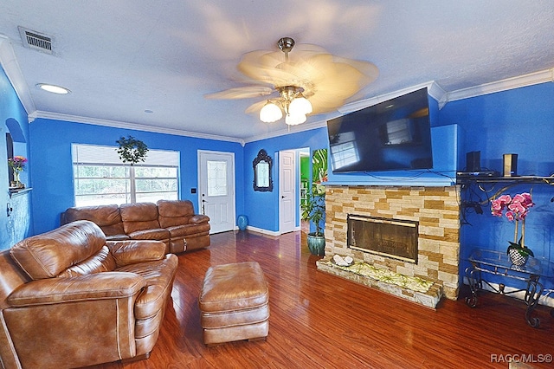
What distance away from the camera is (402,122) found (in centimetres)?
247

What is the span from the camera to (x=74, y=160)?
4.05 metres

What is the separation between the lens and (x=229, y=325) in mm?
1848

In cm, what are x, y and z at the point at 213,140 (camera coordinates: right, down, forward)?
(-153, -105, 568)

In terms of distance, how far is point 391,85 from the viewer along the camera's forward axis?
8.79 feet

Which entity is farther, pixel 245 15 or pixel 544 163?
pixel 544 163

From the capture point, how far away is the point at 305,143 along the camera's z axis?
15.8ft

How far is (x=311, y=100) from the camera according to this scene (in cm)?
307

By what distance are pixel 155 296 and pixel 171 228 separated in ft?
8.70

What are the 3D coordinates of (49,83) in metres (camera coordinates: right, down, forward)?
(-2.46, -1.09, 2.56)

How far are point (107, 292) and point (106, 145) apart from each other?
3678 millimetres

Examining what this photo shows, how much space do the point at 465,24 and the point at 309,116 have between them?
8.71 feet

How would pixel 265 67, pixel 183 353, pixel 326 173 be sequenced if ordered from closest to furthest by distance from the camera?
pixel 183 353 → pixel 265 67 → pixel 326 173

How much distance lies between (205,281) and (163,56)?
1.98 meters

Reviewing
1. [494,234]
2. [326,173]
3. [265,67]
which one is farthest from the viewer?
[326,173]

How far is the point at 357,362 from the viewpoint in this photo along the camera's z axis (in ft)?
5.58

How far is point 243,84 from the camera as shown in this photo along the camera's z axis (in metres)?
2.58

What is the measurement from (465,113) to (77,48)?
3.97 metres

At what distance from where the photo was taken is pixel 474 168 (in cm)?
253

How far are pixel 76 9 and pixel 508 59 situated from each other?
333cm

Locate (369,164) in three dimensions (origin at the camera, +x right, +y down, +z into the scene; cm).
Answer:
(114, -25, 291)

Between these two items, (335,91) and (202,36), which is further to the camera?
(335,91)
